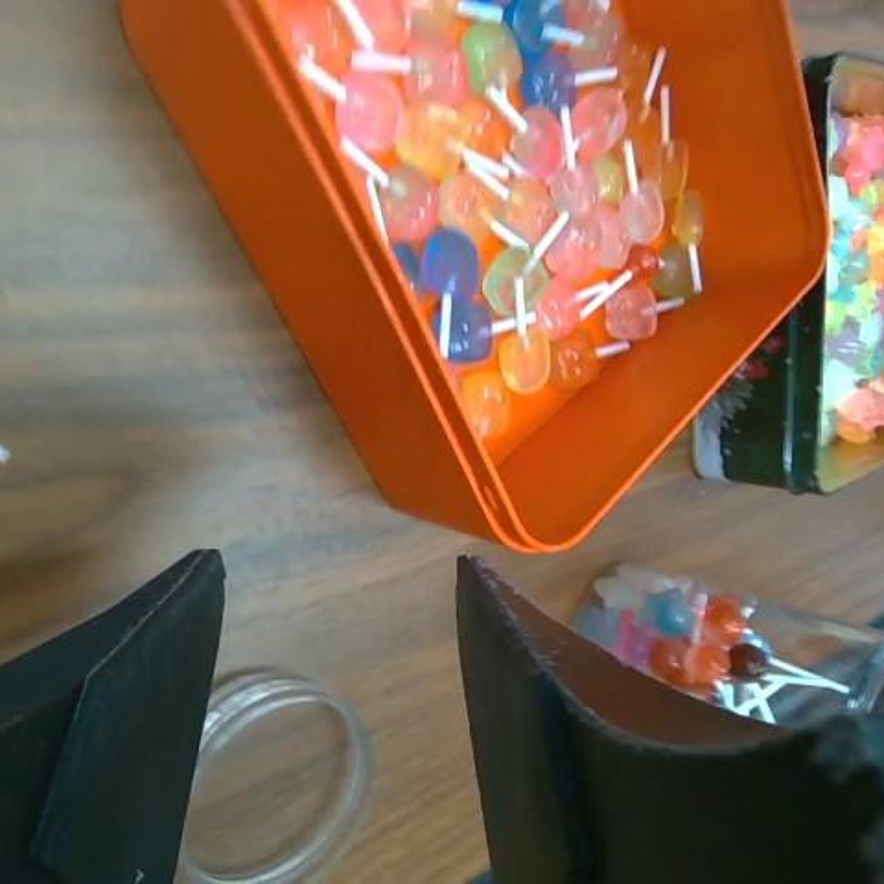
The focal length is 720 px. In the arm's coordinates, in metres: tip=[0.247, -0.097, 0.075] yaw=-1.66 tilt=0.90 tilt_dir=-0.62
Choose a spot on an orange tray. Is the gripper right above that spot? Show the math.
Orange tray: at (533, 496)
Where the gripper would land: (220, 513)
Error right in the image ~ 0.091 m
Error up in the image ~ 0.001 m
Image right, in the arm's axes = (cos(yaw), sin(yaw)) = (cos(-1.66), sin(-1.66)) = (-0.089, -0.996)
Image up, in the arm's axes = (-sin(yaw), cos(yaw)) = (0.996, -0.089)
Move = error right * image right + error up * image up = 0.091 * (-0.089, -0.996) + 0.001 * (0.996, -0.089) = (-0.007, -0.091) m
New position = tip + move = (0.247, -0.097) + (-0.007, -0.091) = (0.240, -0.188) m
Length of the move = sqrt((-0.007)**2 + (-0.091)**2) = 0.091 m
Lined up (within 0.02 m)? 0.091 >= 0.02, so no
